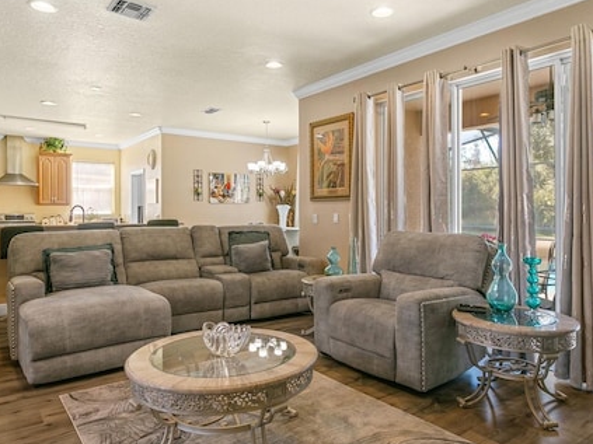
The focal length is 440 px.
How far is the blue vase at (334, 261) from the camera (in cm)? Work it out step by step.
Endpoints: (330, 247), (335, 275)
Real span ≈ 27.8 cm
Span in the image = sqrt((335 - 330)^2 + (275 - 247)^2) = 28 px
Distance = focal length * real span / span in the image = 440 * 27.8 / 28 = 436.9 cm
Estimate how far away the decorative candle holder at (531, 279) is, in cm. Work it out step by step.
Endpoints: (531, 255), (532, 309)
Real span ≈ 34.2 cm
Span in the image = sqrt((532 - 531)^2 + (309 - 255)^2) = 54 px
Distance = focal length * real span / span in the image = 440 * 34.2 / 54 = 278.7 cm
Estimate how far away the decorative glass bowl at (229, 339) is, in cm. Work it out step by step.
Endpoints: (201, 333), (251, 333)
Real span ≈ 25.4 cm
Span in the image = 251 - 201 = 50 px
Distance = focal length * real span / span in the image = 440 * 25.4 / 50 = 223.5 cm
